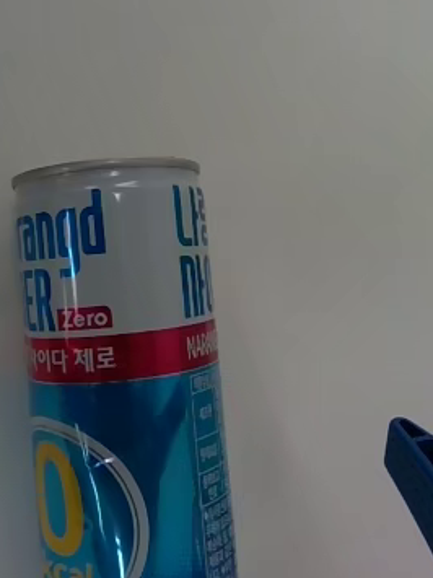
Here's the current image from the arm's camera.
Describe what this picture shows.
A white, red and blue drink can with Korean text stands against a plain pale background, with part of a dark blue object at the right edge.
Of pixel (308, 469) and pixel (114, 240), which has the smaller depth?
pixel (114, 240)
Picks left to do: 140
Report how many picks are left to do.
There are 140 picks left to do.
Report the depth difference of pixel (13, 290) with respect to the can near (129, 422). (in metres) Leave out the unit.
0.035
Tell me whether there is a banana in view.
No, there isn't.
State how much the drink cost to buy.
I can't tell from the photo.
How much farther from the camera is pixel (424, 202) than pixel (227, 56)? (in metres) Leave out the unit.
0.041
